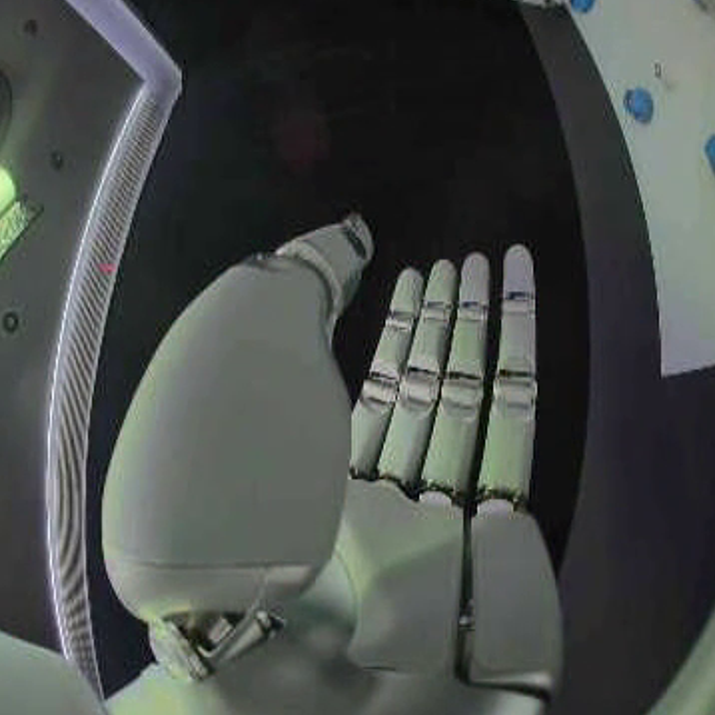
The range from the camera to the point at (100, 218) is 0.856 m.
Straight-line distance, the point at (140, 282) to the point at (120, 140): 0.695 m.
Measured from the camera, the point at (98, 244) is 0.871 m away.
From where the picture was taken, the point at (120, 140) is about 0.848 m away.
